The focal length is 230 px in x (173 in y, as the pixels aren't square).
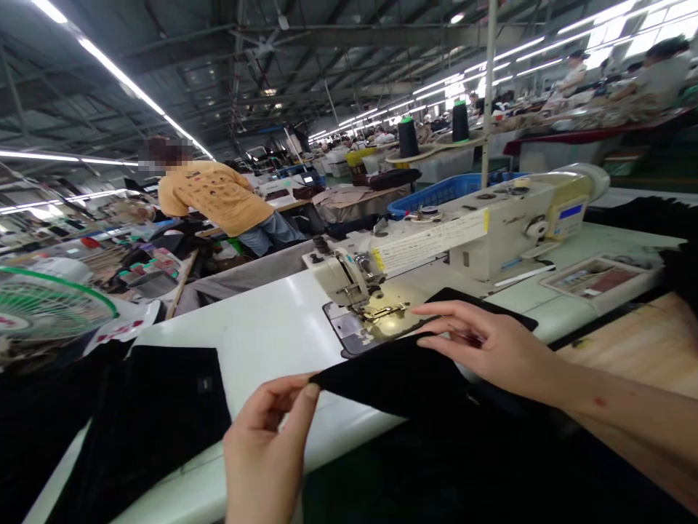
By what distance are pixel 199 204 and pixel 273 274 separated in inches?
32.52

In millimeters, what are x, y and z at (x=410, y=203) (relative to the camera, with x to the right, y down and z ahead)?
(350, -439, 1269)

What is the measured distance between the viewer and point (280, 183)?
6.215ft

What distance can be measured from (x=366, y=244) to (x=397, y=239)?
0.046 m

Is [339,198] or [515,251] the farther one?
[339,198]

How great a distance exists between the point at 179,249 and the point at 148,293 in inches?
20.52

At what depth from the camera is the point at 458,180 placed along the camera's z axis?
4.697 ft

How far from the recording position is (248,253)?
6.392 ft

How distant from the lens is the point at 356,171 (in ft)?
18.489

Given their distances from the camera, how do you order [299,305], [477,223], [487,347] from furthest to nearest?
[299,305] > [477,223] > [487,347]

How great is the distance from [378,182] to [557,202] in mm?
1377

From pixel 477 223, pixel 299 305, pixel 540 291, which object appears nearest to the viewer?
pixel 477 223

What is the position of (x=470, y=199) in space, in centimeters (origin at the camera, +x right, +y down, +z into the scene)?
(21.8, -15.0, 40.2)

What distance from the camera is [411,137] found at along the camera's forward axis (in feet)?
1.803

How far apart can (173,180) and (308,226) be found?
118.6 centimetres

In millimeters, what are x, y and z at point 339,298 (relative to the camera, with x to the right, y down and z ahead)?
(-16, 81, 381)

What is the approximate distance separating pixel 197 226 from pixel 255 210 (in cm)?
59.2

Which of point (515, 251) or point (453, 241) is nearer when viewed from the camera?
point (453, 241)

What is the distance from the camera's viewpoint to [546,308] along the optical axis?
38.5 cm

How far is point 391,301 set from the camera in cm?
49.6

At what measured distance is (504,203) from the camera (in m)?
0.365

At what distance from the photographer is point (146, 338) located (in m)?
0.585
